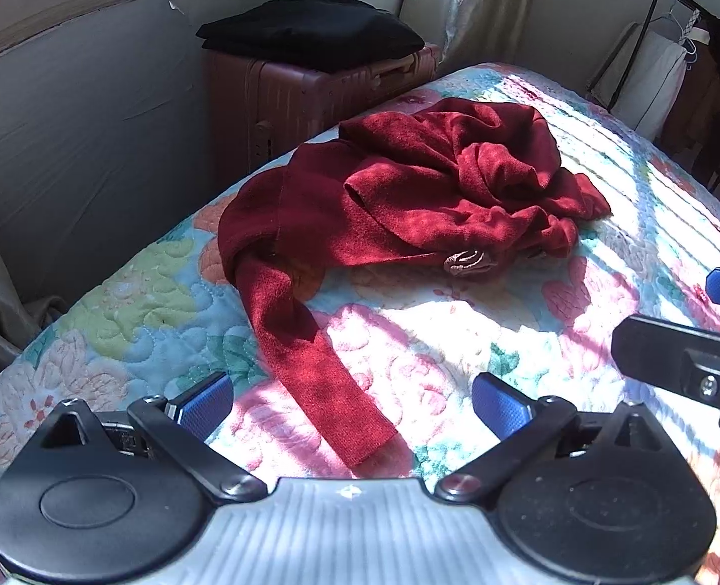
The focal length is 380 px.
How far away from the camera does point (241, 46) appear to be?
457 mm

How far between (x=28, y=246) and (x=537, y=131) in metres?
0.820

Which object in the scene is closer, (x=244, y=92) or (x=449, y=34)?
(x=244, y=92)

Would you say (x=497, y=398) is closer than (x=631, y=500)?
No

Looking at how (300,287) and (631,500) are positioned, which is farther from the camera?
(300,287)

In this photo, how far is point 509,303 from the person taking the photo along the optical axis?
34.0cm

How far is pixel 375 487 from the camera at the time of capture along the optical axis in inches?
2.40

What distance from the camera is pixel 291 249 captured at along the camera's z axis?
1.006 ft

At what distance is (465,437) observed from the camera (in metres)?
0.263

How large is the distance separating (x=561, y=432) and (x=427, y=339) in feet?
0.752

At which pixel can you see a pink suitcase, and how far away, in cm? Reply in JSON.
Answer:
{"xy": [304, 98], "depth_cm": 45.9}

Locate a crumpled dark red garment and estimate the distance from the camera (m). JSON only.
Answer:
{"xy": [424, 199], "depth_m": 0.368}

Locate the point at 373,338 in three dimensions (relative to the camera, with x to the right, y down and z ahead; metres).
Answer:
(0.011, 0.037, 0.304)

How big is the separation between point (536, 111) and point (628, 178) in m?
0.280

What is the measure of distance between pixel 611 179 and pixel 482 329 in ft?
1.560

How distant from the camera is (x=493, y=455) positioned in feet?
0.227

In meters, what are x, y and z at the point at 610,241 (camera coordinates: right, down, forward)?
(0.341, -0.067, 0.426)

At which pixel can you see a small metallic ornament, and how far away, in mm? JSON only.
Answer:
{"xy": [467, 264], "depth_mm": 311}

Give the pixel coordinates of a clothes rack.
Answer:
(666, 63)

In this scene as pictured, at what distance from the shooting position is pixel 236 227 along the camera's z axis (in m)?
0.296

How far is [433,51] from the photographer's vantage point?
2.134 ft
